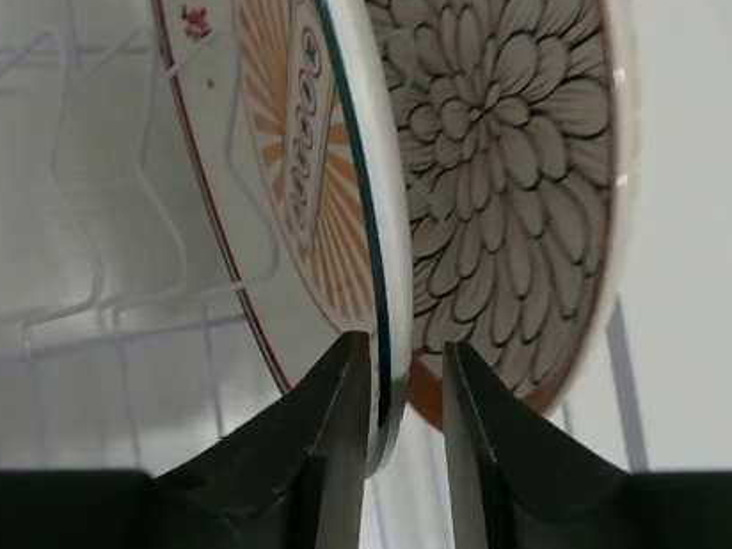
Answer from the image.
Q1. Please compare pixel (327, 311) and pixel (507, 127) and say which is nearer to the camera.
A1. For pixel (327, 311) versus pixel (507, 127), closer to the camera is pixel (507, 127).

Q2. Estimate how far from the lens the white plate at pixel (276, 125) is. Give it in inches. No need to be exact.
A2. The distance between the camera and the white plate at pixel (276, 125) comes out to 8 inches.

